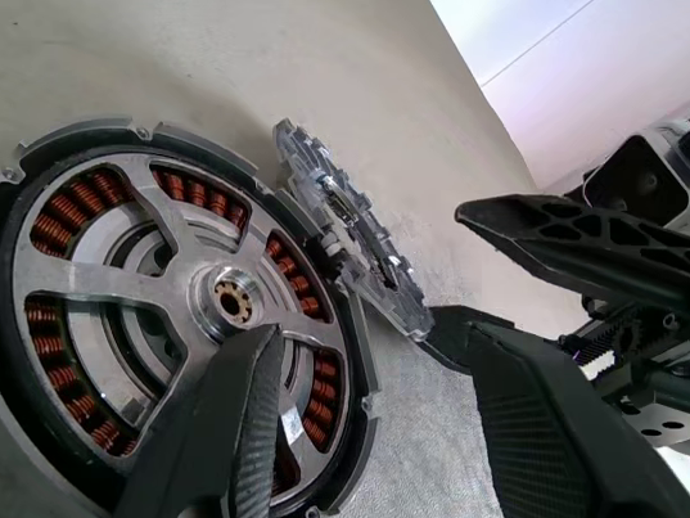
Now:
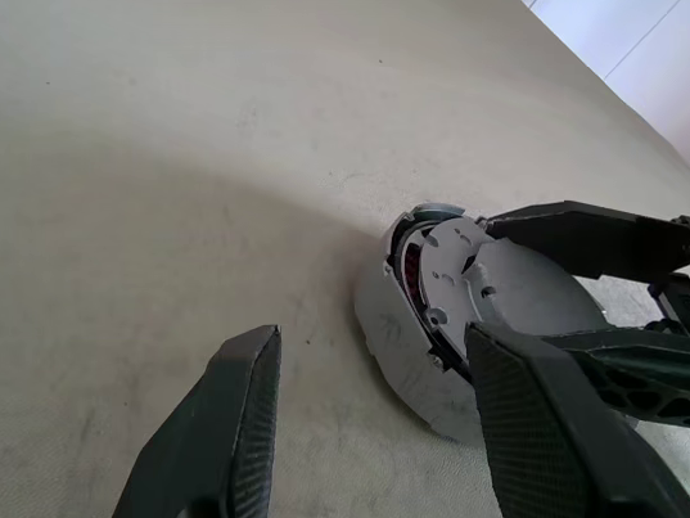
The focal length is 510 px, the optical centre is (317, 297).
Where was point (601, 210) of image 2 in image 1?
moved
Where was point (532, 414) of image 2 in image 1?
on the gripper
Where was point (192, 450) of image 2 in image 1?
on the gripper
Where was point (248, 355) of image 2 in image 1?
on the gripper
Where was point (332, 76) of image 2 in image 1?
out of view
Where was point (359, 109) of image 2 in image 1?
out of view
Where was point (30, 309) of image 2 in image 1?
out of view
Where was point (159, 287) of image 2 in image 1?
out of view
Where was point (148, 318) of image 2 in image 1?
out of view
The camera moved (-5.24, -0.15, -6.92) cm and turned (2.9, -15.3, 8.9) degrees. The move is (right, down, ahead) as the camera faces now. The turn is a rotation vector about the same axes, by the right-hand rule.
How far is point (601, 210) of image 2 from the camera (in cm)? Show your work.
In image 1: it moved, so can't triangulate
Estimated depth: about 17.3 cm
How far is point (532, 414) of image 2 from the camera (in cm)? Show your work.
In image 1: it moves with the camera, so can't triangulate
Estimated depth: about 7.3 cm
